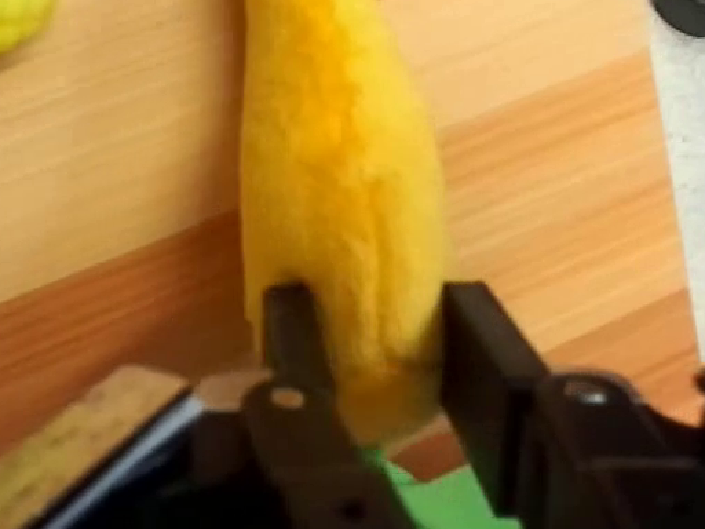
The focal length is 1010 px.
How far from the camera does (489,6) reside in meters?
0.21

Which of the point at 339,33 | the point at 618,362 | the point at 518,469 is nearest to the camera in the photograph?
the point at 518,469

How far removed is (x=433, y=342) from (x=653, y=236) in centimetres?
9.9

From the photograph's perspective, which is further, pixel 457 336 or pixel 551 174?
pixel 551 174

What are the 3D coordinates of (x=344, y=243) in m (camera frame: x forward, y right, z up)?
(0.162, -0.001, 0.003)

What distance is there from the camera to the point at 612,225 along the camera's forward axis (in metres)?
0.24

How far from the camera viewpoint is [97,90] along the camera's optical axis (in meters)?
0.18

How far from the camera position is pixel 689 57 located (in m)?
0.91

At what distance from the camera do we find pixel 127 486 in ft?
0.36

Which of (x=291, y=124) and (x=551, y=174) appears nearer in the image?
(x=291, y=124)

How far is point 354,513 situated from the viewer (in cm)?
9.8

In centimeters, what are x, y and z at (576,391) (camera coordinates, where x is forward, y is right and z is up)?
(13.4, 2.8, -1.6)

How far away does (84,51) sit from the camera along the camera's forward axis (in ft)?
0.60

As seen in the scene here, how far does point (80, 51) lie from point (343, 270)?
66 millimetres

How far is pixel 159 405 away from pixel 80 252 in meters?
0.08

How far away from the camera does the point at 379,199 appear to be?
0.529 ft

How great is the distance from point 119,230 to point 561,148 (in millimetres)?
100
